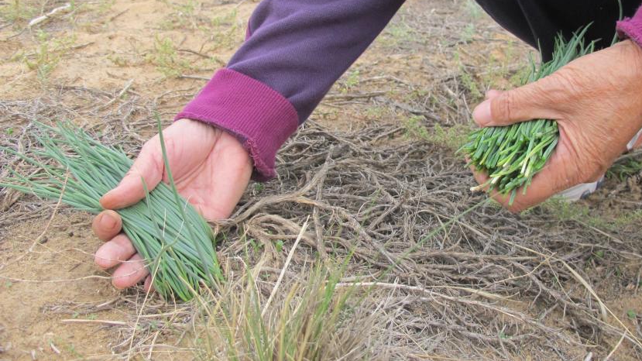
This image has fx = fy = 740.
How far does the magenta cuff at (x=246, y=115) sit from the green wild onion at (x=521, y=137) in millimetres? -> 235 mm
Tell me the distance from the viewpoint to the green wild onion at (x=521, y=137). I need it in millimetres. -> 587 mm
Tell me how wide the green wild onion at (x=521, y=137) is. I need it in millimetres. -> 62 mm
